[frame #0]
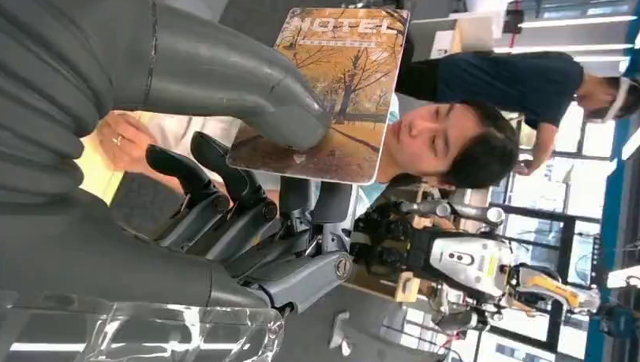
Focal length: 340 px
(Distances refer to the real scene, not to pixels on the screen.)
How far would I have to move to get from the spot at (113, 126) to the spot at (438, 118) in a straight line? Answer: 56 centimetres.
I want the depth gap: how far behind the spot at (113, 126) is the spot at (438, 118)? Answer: 10 centimetres.
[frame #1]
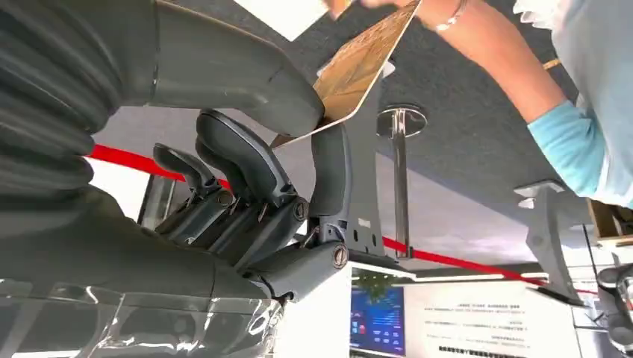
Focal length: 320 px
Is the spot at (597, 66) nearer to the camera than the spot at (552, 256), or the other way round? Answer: The spot at (597, 66).
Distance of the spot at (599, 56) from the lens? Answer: 53 centimetres.
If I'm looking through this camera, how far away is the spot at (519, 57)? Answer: 56 centimetres.
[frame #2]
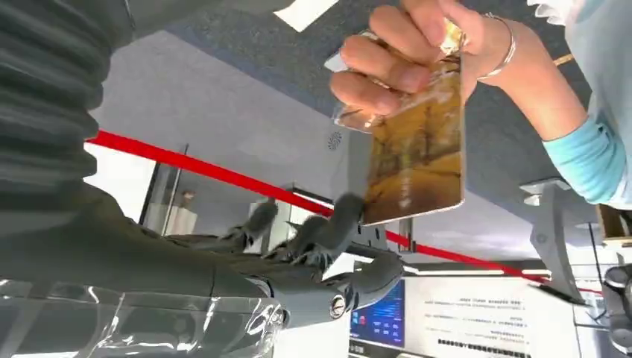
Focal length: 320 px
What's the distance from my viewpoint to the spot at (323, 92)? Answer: 202 centimetres.
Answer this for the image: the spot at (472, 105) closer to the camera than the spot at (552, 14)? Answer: No.
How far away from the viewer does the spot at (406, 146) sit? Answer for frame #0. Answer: 68 centimetres.
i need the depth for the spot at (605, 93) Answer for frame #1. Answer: 52 centimetres.
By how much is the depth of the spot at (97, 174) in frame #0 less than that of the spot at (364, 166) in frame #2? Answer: 82 centimetres.
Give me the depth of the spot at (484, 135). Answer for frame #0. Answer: 61 centimetres.
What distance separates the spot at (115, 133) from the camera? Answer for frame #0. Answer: 54 centimetres.
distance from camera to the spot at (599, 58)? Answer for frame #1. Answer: 53 centimetres.
